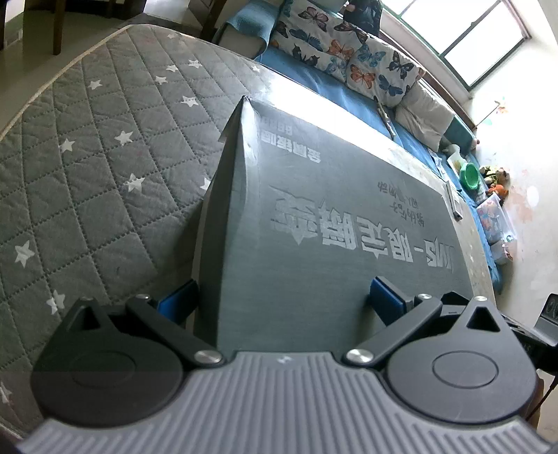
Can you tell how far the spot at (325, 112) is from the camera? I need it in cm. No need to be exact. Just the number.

52

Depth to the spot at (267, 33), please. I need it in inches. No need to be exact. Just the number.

41

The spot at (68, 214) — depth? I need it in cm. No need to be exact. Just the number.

19

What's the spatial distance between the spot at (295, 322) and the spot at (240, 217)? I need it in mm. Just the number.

59

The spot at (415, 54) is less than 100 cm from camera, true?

no

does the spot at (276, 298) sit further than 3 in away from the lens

yes

